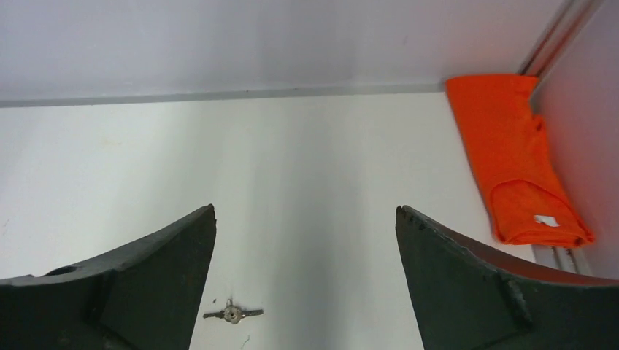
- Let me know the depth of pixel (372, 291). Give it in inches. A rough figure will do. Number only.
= 16
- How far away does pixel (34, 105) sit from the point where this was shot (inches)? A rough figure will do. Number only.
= 25
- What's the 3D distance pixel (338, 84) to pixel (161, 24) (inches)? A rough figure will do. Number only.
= 12
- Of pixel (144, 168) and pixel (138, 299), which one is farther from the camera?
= pixel (144, 168)
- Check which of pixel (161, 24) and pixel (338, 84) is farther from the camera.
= pixel (338, 84)
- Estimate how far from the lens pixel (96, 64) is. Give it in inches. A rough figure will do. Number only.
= 22
